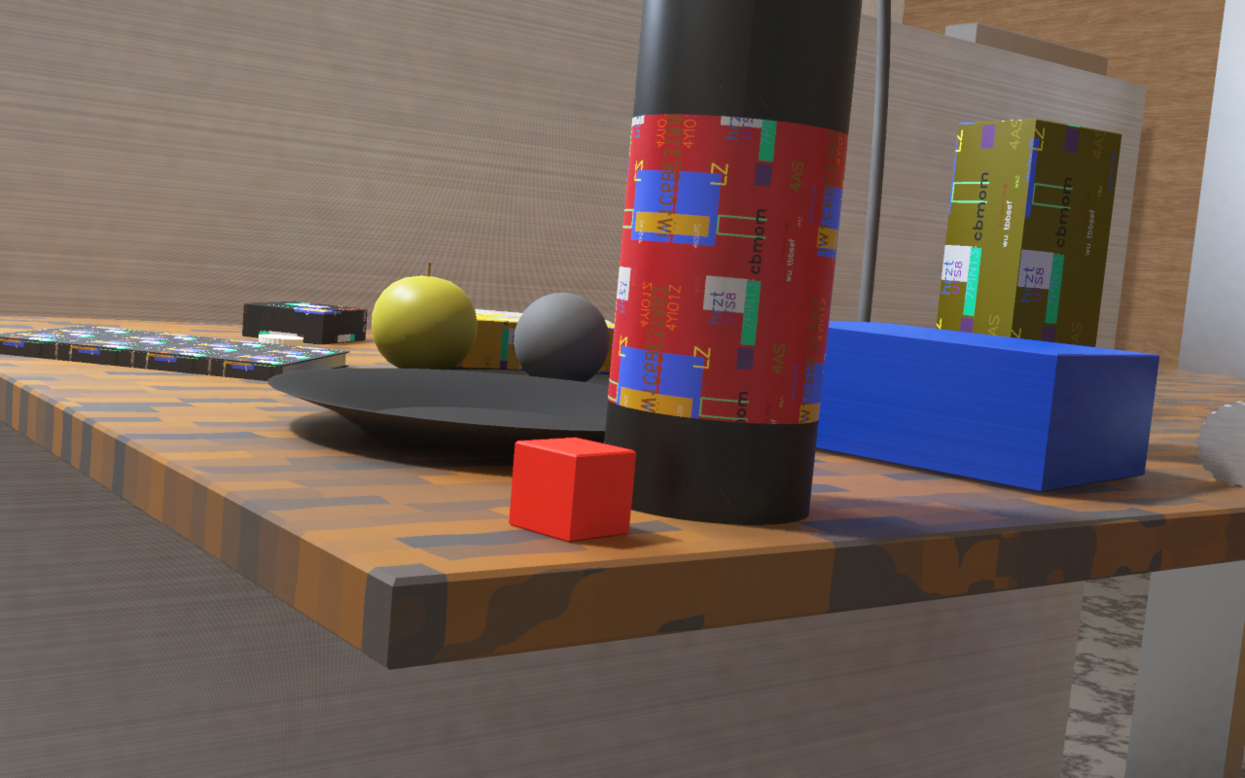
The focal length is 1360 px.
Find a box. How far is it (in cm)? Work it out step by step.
Pixel: (1028, 230)
Endpoints: (948, 219), (1108, 238)
Apparent size = √((1108 − 948)² + (238 − 219)²) = 161 px
True size ≈ 9.9 cm
Depth = focal length × true size / apparent size = 1360 × 9.9 / 161 = 83.6 cm
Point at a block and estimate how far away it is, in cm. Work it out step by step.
Pixel: (572, 488)
Endpoints: (511, 485), (631, 495)
Apparent size = √((631 − 511)² + (495 − 485)²) = 120 px
True size ≈ 4.3 cm
Depth = focal length × true size / apparent size = 1360 × 4.3 / 120 = 48.7 cm
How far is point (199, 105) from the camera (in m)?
1.240
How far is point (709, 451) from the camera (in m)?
0.524
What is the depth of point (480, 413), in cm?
74.6
